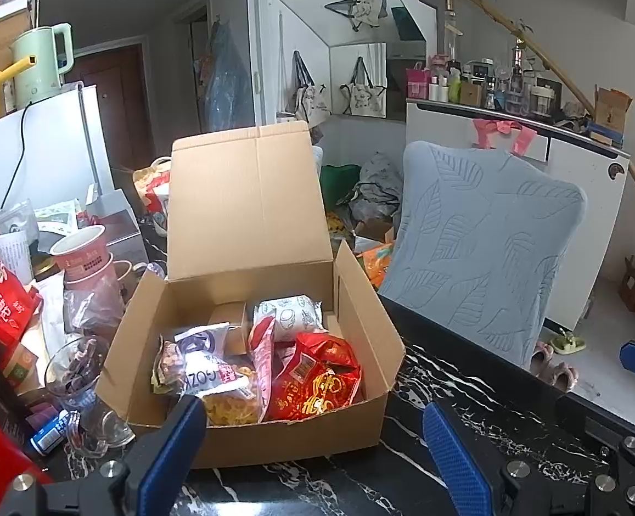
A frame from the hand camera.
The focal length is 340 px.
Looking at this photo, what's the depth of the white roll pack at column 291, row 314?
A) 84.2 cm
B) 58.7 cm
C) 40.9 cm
C
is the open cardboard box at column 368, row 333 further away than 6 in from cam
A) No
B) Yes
B
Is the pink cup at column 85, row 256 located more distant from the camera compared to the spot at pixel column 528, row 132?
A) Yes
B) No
B
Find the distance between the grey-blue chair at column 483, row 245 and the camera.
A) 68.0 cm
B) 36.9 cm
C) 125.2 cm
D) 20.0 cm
A
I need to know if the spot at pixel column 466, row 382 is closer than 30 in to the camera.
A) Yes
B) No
A
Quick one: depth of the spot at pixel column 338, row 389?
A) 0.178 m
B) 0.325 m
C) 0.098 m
B
